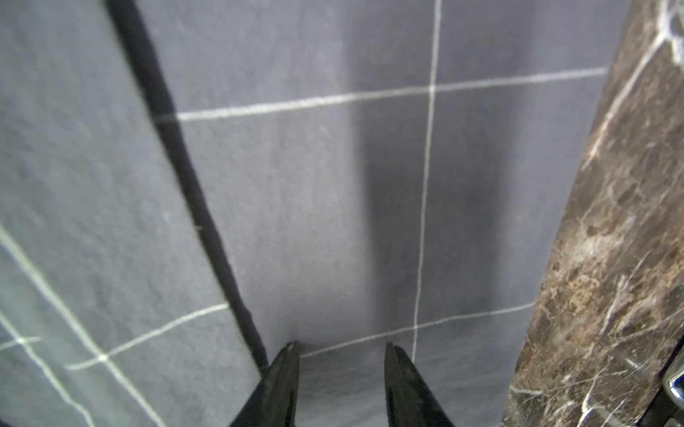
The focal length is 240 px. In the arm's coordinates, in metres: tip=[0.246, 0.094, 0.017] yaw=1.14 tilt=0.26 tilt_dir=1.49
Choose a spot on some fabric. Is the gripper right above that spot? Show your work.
Fabric: pixel (314, 222)
Where the gripper would land: (335, 335)
Offset right in the picture ≈ -0.007 m
Offset up in the picture ≈ 0.052 m
Picture right, in the arm's axes = (cos(yaw), sin(yaw)) = (cos(1.14), sin(1.14)) = (0.418, 0.909)
Picture up, in the arm's axes = (-sin(yaw), cos(yaw)) = (-0.909, 0.418)
Move = offset right × picture right + offset up × picture up = -0.007 × (0.418, 0.909) + 0.052 × (-0.909, 0.418) = (-0.050, 0.015) m
Target = tip + move = (0.246, 0.094) + (-0.050, 0.015) = (0.196, 0.109) m
Length of the move = √((-0.050)² + 0.015²) = 0.052 m
Lined up (within 0.02 m)? 0.052 ≥ 0.02, so no
